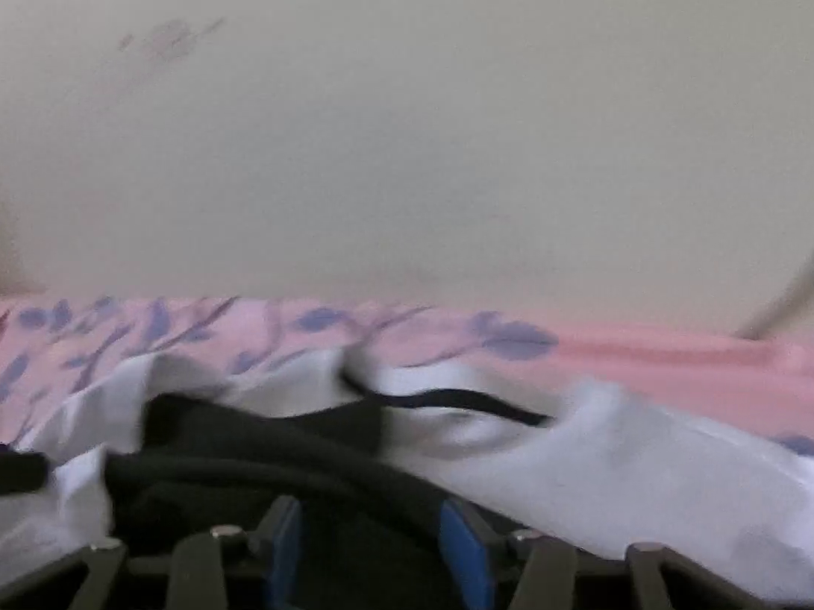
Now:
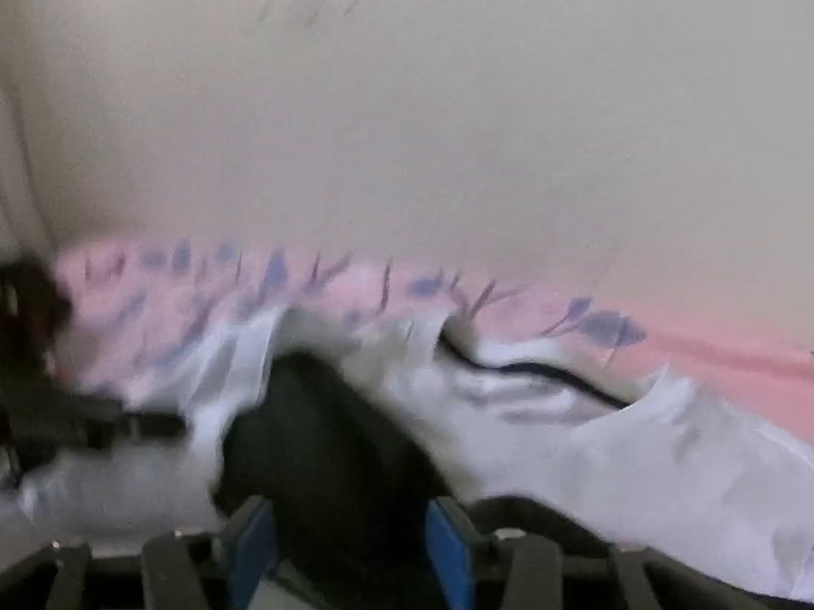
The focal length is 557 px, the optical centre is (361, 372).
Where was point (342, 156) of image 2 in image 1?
[216, 189]
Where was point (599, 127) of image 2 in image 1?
[489, 128]
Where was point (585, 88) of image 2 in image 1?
[471, 87]
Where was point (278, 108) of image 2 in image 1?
[146, 144]
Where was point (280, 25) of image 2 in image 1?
[144, 54]
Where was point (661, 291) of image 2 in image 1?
[570, 295]
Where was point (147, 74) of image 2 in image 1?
[13, 120]
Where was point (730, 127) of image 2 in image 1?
[632, 112]
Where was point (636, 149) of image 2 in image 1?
[531, 146]
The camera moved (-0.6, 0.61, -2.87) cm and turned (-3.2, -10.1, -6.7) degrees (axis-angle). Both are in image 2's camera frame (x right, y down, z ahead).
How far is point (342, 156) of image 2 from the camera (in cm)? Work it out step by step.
Same point in image 1: (216, 189)
Lens distortion: too large to triangulate
Depth by eye ≈ 40.8 cm
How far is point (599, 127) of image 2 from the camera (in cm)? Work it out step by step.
Same point in image 1: (489, 128)
Lens distortion: too large to triangulate
Depth by eye ≈ 28.2 cm
